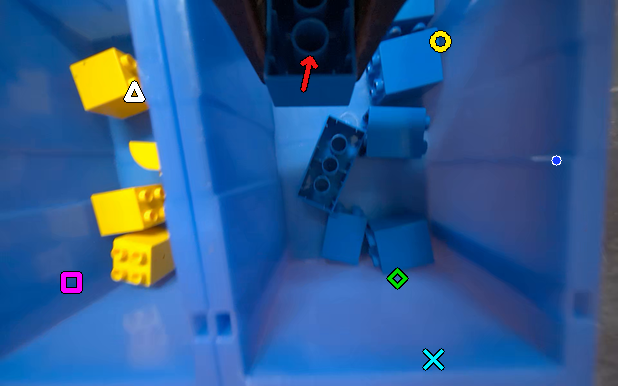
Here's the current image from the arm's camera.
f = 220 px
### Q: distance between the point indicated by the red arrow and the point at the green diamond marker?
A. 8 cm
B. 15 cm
B

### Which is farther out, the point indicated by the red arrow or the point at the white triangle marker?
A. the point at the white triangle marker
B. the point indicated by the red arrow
A

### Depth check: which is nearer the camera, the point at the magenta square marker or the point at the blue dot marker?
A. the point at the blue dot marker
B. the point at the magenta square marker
A

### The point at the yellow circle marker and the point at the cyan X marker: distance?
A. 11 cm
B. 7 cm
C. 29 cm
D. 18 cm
D

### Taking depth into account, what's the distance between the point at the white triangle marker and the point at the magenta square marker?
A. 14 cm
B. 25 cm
A

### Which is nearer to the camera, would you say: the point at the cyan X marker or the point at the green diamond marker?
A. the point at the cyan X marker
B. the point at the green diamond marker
A

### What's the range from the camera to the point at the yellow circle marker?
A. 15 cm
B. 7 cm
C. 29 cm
A

